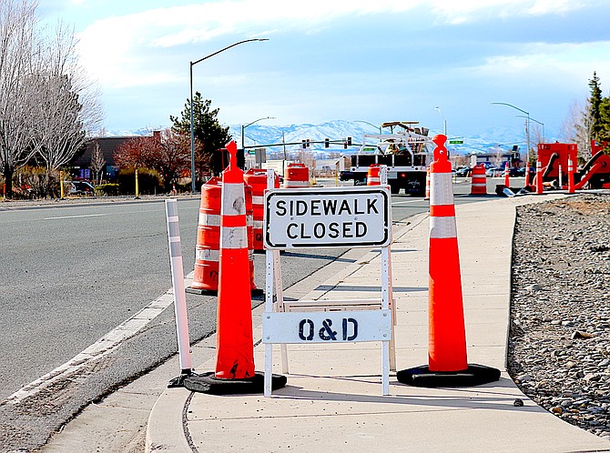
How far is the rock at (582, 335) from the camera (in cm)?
696.5
